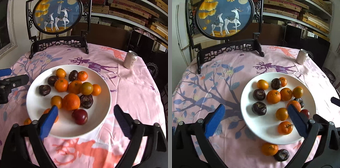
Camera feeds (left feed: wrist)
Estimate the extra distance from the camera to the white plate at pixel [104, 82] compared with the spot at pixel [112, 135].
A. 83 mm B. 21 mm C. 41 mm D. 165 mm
A. 83 mm
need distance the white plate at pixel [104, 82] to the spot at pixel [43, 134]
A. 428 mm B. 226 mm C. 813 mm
B. 226 mm
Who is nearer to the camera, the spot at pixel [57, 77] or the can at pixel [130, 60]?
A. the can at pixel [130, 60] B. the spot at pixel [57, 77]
B. the spot at pixel [57, 77]
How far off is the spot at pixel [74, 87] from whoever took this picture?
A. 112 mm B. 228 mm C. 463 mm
B. 228 mm
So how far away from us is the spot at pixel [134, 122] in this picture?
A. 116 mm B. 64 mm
B. 64 mm
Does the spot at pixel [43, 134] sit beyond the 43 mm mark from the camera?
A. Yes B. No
A. Yes
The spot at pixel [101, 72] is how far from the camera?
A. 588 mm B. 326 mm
B. 326 mm
